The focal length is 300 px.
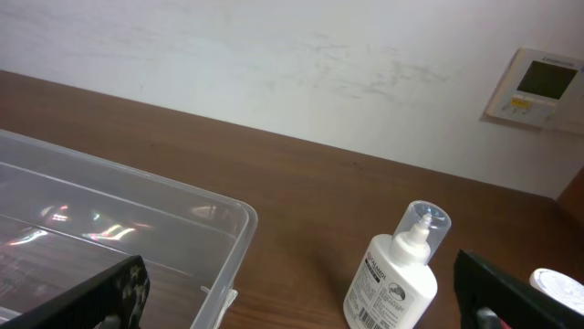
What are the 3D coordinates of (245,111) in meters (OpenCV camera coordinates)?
(-0.091, -0.108, 0.622)

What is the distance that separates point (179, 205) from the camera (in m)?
0.26

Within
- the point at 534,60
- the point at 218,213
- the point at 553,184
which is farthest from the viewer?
the point at 553,184

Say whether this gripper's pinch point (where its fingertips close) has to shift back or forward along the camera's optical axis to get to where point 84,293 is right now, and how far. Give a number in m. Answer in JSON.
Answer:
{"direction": "back", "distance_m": 0.026}

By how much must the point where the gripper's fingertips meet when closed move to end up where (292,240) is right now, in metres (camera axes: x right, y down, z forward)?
(0.004, 0.060, 0.267)

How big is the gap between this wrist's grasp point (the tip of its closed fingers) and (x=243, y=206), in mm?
153

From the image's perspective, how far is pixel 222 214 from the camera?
255mm

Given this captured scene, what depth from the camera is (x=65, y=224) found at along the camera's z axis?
303 millimetres

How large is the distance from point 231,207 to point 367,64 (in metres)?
0.43

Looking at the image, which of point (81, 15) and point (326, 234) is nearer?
point (326, 234)

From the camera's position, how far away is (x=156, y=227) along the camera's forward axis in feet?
0.93

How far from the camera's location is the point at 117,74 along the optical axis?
0.61 metres

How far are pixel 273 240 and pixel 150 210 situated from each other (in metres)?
0.15

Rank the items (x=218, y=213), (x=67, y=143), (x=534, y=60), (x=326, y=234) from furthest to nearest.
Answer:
(x=534, y=60), (x=67, y=143), (x=326, y=234), (x=218, y=213)

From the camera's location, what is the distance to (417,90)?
570 mm

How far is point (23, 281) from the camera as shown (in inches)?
9.90

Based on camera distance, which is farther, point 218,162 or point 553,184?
point 553,184

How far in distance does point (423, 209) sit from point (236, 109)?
0.48 m

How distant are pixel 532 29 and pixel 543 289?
526mm

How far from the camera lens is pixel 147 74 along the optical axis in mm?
606

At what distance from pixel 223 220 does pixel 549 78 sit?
634mm

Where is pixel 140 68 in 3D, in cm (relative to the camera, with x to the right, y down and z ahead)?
(-30.3, -19.5, 60.1)

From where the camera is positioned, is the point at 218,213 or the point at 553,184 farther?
the point at 553,184

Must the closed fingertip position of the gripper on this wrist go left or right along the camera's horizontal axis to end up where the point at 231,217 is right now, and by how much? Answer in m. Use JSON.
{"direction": "left", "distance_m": 0.049}

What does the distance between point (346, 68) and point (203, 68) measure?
28.1 centimetres

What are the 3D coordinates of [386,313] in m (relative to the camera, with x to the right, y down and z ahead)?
(0.075, 0.116, 0.229)

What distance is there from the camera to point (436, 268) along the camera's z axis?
0.37m
